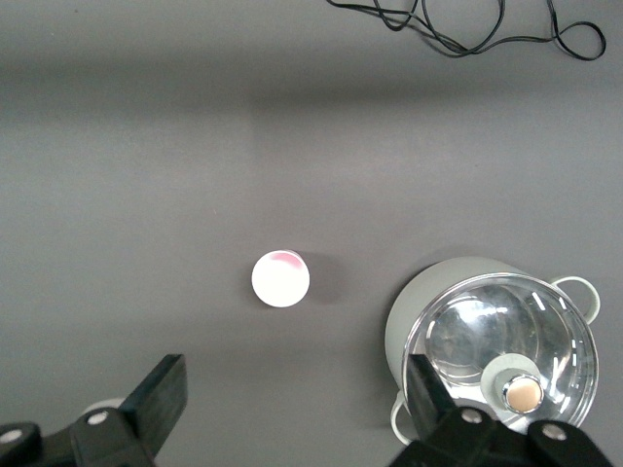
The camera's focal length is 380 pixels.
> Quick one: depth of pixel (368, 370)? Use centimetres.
approx. 59.9 cm
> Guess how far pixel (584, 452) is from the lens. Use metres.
approx. 0.088 m
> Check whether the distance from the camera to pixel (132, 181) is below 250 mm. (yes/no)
no
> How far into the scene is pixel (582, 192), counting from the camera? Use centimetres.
approx. 57.4 cm
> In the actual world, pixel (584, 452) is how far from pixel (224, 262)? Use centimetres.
approx. 54.1 cm
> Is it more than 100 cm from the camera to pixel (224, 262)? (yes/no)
no
